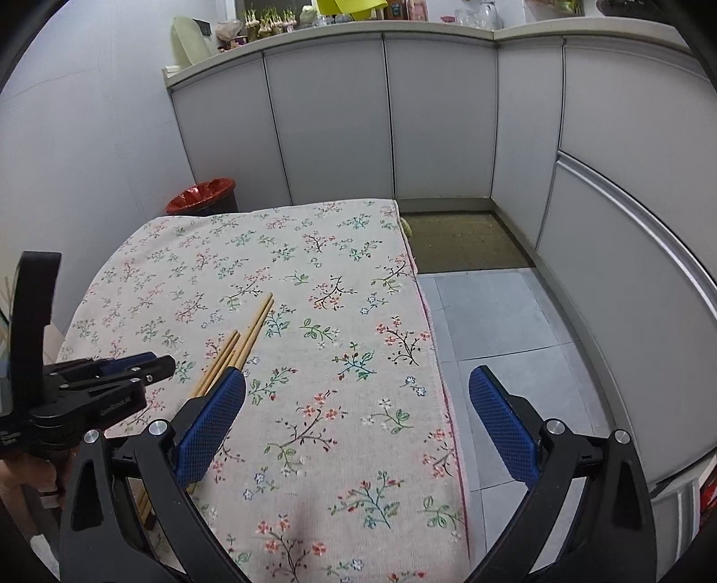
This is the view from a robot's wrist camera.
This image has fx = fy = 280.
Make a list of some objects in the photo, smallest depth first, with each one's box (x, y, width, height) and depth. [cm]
1. floral tablecloth: [60, 200, 409, 383], 18.4 cm
2. wooden chopstick: [191, 330, 49, 67], 24.4 cm
3. grey kitchen cabinet: [492, 38, 71, 209], 64.5 cm
4. grey kitchen cabinet: [385, 34, 112, 165], 72.5 cm
5. red trash bin: [166, 178, 72, 38], 73.5 cm
6. grey kitchen cabinet: [265, 35, 128, 169], 75.5 cm
7. grey kitchen cabinet: [172, 55, 119, 157], 77.1 cm

